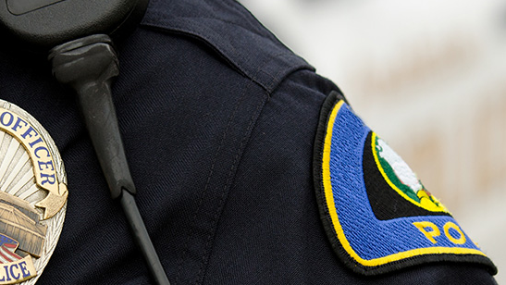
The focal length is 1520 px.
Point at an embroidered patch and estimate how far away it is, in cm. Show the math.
Location: (379, 201)
Edges: (318, 129), (492, 271)
Span in the image = sqrt((492 - 318)^2 + (271 - 129)^2) = 225 px
True span ≈ 7.5 cm
Depth = focal length * true span / span in the image = 1520 * 7.5 / 225 = 50.7 cm
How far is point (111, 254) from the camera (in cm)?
48.5
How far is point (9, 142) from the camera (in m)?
0.492
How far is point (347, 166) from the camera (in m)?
0.507
